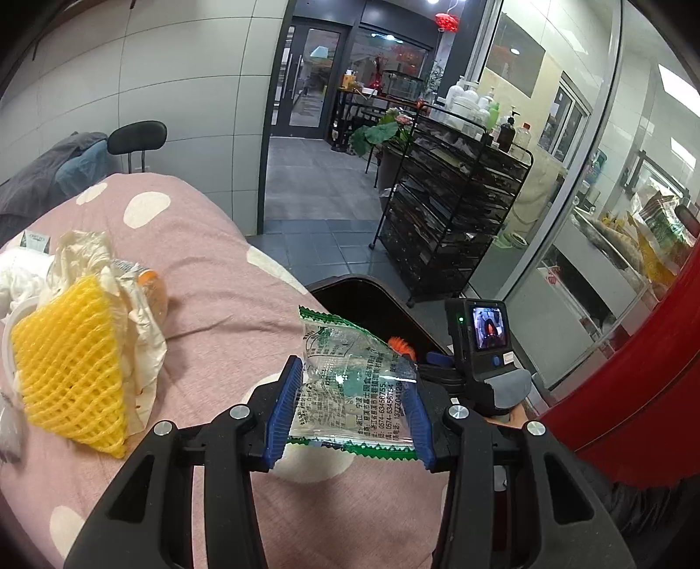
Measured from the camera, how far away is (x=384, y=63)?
3.092m

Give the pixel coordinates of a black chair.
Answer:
(138, 140)

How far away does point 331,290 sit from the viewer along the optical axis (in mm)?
508

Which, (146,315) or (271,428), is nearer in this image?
(271,428)

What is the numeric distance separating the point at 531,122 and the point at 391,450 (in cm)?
220.2

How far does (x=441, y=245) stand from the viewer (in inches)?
41.50

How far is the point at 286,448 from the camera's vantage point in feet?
0.391

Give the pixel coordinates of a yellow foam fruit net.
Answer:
(70, 372)

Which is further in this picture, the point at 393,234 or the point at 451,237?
the point at 393,234

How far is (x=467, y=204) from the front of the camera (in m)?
0.927

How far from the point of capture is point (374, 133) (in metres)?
1.788

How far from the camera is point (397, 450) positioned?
8.9 centimetres

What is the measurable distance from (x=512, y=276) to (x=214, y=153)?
1.483m

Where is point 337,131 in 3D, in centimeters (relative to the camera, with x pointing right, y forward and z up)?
(-20.9, 358.3, 249.6)

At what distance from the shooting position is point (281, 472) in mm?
109

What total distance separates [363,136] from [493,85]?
1.090m

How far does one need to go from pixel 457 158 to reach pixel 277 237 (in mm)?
1019

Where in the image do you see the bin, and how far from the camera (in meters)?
(372,289), 0.528 meters

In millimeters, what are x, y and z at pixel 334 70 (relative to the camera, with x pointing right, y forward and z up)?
(-261, 3033, 3389)

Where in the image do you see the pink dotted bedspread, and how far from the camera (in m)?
(210,280), 0.198 m

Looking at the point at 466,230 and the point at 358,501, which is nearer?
the point at 358,501

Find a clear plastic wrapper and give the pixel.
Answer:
(355, 385)

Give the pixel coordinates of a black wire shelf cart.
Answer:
[451, 201]
